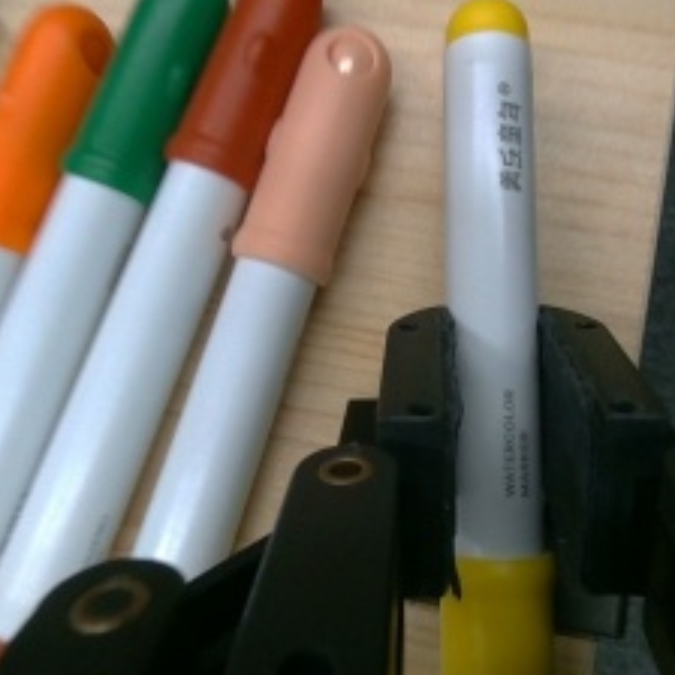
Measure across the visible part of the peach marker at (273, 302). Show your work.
True size ≈ 1.4 cm
Endpoints: (227, 286), (307, 314)
Apparent size = √((307 - 227)² + (314 - 286)²) = 85 px
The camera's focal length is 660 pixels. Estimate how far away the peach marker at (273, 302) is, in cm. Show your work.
Distance = focal length · true size / apparent size = 660 · 1.4 / 85 = 10.9 cm
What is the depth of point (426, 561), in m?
0.076
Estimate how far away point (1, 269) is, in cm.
11.4
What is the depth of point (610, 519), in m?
0.075
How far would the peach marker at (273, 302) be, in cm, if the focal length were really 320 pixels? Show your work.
Distance = focal length · true size / apparent size = 320 · 1.4 / 85 = 5.3 cm
